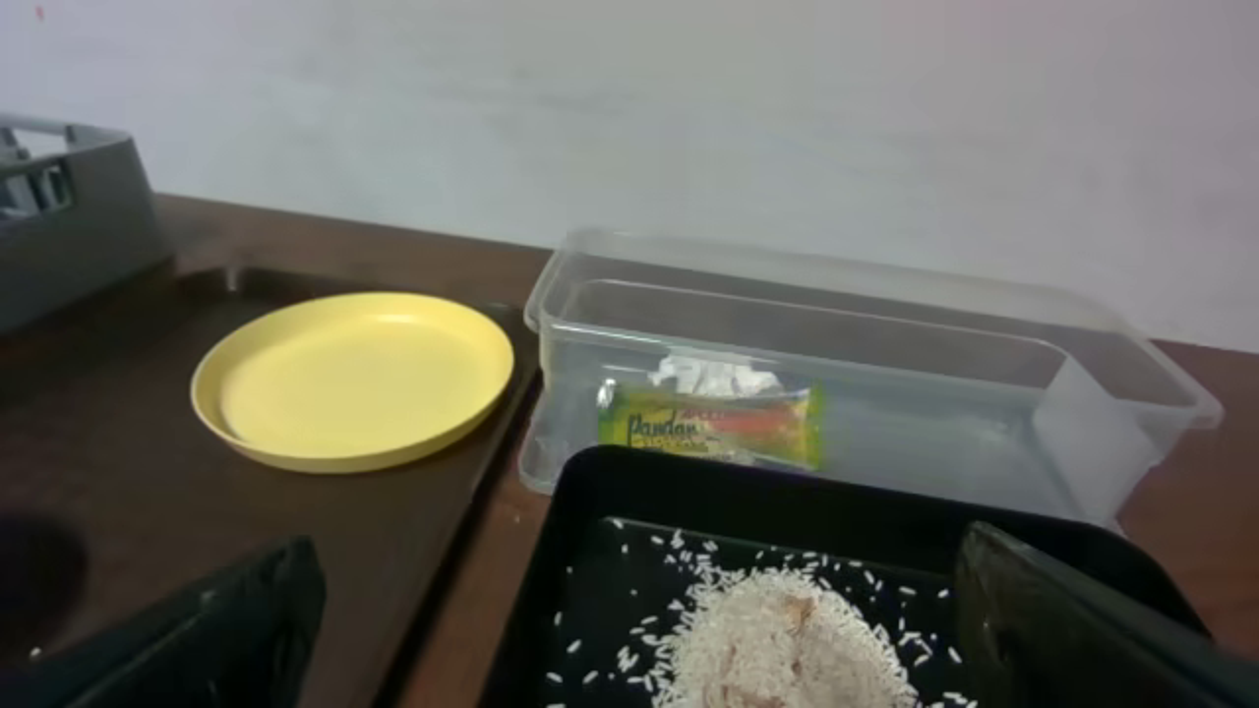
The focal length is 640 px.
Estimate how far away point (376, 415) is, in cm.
37.3
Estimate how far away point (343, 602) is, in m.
0.269
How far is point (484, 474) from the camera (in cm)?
34.0
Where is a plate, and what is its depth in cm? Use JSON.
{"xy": [355, 378], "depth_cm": 40.3}
